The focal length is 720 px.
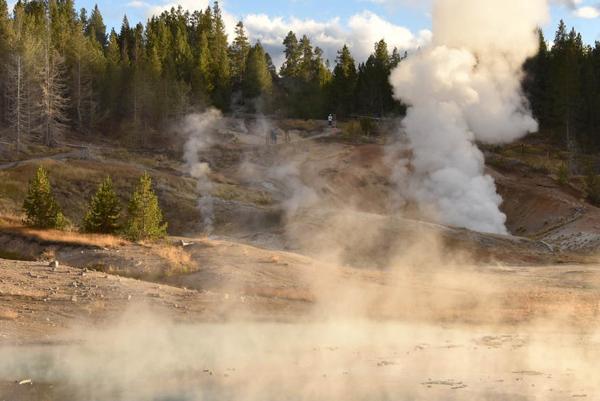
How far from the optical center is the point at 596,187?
64.9 meters

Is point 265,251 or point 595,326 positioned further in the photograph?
point 265,251

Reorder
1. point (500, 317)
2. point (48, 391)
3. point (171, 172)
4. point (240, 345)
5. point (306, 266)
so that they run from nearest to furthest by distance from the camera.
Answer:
point (48, 391), point (240, 345), point (500, 317), point (306, 266), point (171, 172)

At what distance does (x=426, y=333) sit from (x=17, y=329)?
47.9 ft

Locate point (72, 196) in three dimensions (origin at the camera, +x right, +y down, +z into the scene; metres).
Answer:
(-17.80, -0.23, 58.45)

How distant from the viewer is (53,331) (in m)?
25.9

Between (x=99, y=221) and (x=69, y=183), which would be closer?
(x=99, y=221)

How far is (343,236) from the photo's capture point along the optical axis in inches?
1922

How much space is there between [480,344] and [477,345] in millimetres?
156

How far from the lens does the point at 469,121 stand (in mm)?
70710

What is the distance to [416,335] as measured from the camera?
26075mm

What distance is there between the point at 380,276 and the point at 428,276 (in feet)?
12.1

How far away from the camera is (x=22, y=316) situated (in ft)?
89.4

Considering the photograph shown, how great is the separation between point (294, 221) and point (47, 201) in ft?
53.9

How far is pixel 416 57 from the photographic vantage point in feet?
219

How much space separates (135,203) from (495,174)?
39.8 metres

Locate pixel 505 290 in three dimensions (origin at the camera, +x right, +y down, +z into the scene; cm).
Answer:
(1050, 462, 3587)

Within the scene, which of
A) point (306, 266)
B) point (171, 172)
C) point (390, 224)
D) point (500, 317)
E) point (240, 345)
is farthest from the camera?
point (171, 172)

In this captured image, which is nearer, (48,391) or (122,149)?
(48,391)

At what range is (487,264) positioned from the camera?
45496mm

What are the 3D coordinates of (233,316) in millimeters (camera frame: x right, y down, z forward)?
(-2691, 4762, 29428)

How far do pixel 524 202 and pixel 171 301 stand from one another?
138 feet

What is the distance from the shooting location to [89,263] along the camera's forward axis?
37.2 metres
